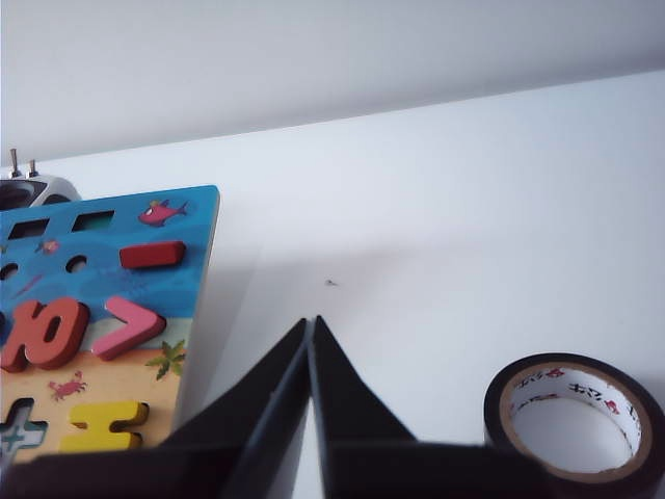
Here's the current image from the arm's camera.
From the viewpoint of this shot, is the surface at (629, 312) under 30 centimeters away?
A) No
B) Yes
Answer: B
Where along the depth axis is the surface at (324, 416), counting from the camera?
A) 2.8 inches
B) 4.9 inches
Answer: A
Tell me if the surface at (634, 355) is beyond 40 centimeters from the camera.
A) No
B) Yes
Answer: A
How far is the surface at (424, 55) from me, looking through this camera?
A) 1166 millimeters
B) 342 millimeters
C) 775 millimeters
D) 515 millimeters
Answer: D
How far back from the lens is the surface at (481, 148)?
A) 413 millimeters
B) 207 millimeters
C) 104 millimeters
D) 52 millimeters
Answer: A
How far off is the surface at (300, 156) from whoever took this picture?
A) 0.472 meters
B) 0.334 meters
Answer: A
